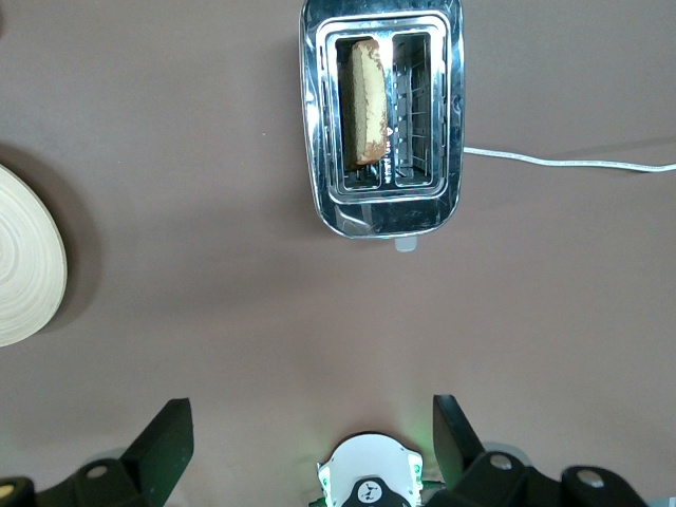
Prompt: Which sits further from the lens, pixel <246, 340> or pixel <513, 63>?
Response: Pixel <246, 340>.

Prompt: Quick one: depth of pixel <191, 443>? (Unit: cm)
Response: 15.1cm.

Prompt: Tell me the distance from the camera to pixel <99, 363>. (Unit: cm)
Response: 67.4cm.

Prompt: Along the viewing direction, how far away is pixel <160, 172>? (Unit: cm)
Response: 58.3cm.

